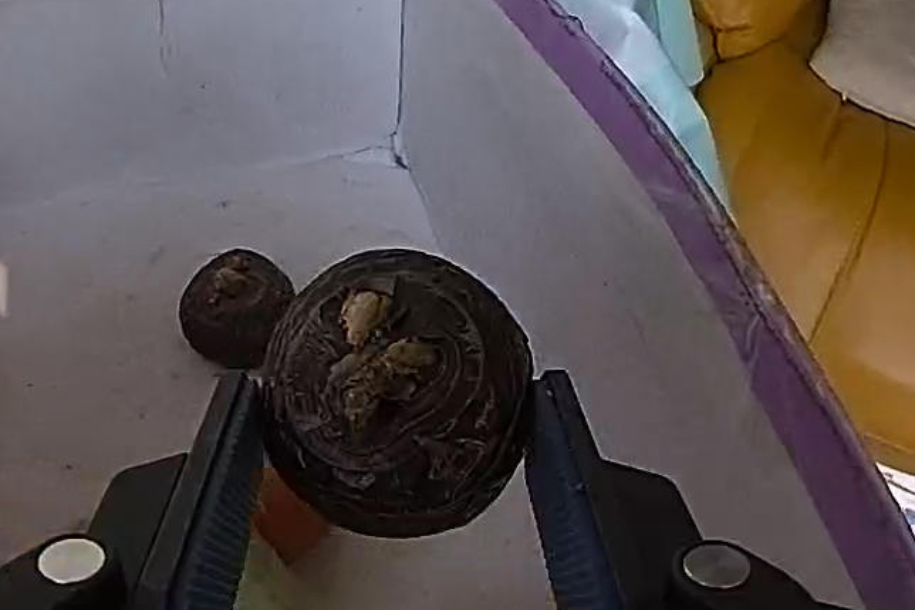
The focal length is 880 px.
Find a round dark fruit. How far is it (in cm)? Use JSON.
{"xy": [394, 393], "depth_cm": 10.9}
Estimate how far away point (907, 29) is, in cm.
79.4
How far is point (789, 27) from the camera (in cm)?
82.3
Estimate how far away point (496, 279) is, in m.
0.26
